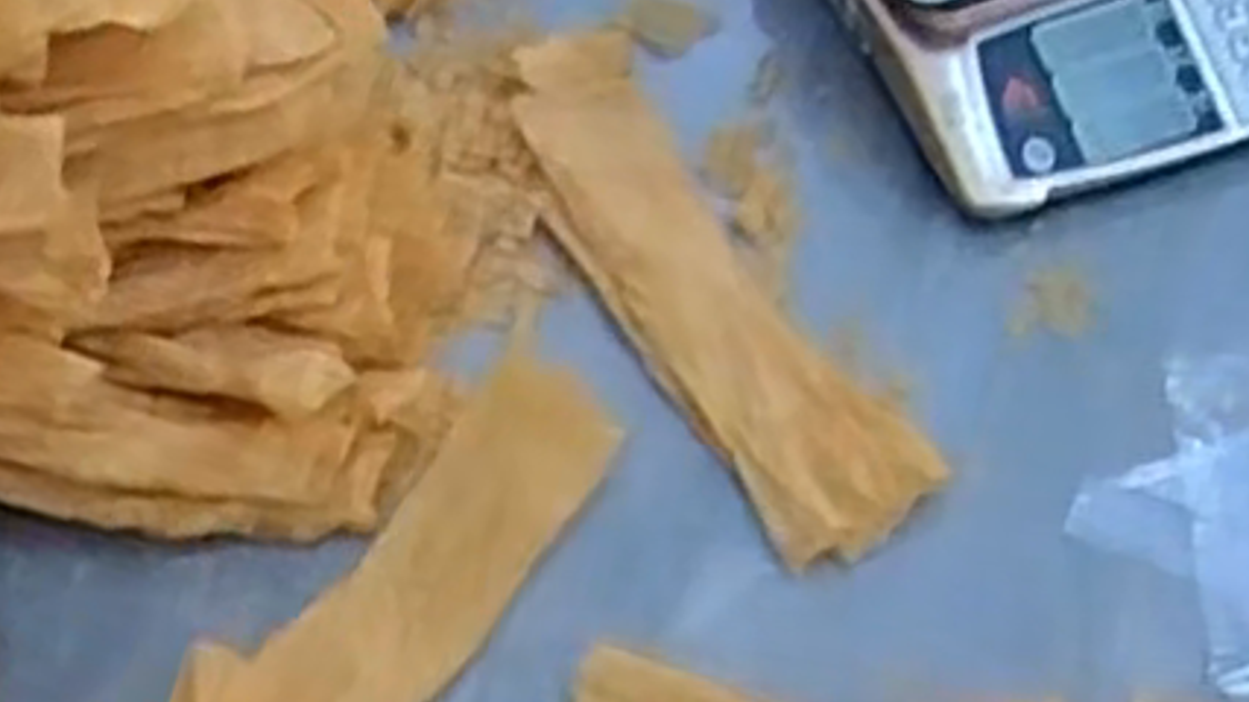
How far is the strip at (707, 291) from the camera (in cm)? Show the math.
Edge pixels: (514, 53), (886, 539)
True size ≈ 33.6 cm
Size in the image = √((886 − 514)² + (539 − 53)²) = 612 px
Focal length ≈ 1900 px
Depth = focal length × true size ÷ size in the image = 1900 × 33.6 ÷ 612 = 104.3 cm
